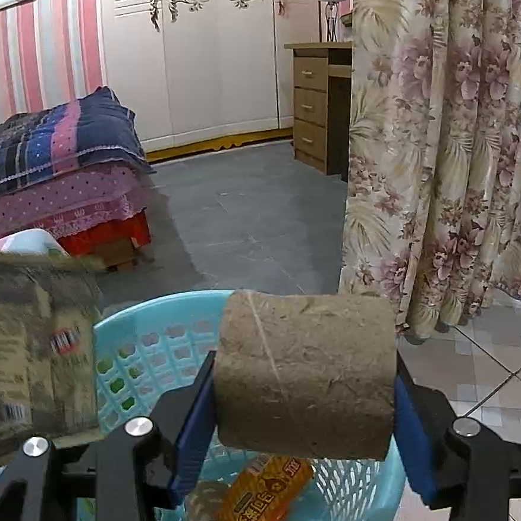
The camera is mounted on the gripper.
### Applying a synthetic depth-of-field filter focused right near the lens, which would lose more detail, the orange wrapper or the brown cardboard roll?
The orange wrapper.

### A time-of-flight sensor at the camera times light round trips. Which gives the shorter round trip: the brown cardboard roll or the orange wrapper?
The brown cardboard roll.

